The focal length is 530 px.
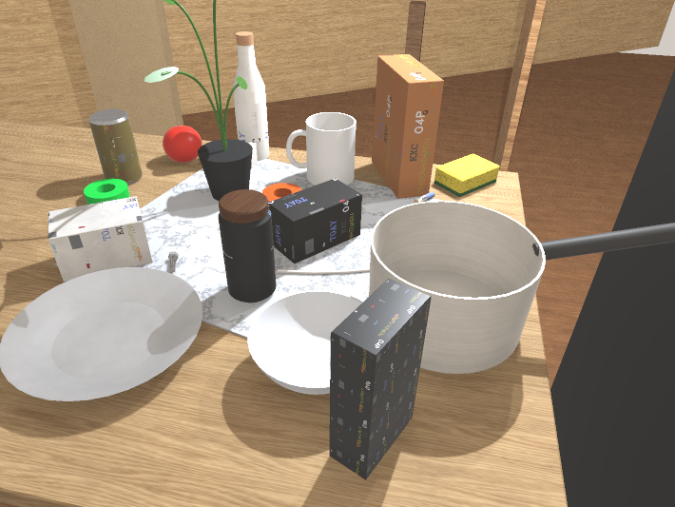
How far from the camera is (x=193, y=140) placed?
1.005 m

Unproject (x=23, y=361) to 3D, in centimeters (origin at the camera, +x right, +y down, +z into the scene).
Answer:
(-35.2, 12.2, 58.9)

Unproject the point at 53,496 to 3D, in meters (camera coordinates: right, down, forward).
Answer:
(-0.261, 0.223, 0.481)

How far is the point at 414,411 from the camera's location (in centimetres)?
56.4

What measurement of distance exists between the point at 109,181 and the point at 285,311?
493mm

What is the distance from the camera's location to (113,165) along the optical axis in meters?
0.931

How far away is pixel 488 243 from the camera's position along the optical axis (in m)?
0.703

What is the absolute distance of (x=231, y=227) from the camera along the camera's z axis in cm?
62.6

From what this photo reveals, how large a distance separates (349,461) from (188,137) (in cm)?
71.4

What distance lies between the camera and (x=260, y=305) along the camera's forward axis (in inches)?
27.37

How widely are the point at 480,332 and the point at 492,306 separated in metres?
0.037

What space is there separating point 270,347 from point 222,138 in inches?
16.28

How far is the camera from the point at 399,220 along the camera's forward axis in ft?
2.260

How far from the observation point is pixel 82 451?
1.703ft

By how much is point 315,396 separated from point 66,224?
0.418 m

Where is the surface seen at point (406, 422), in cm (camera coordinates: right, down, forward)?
(7.2, 17.5, 54.4)

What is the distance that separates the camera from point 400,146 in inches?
34.68
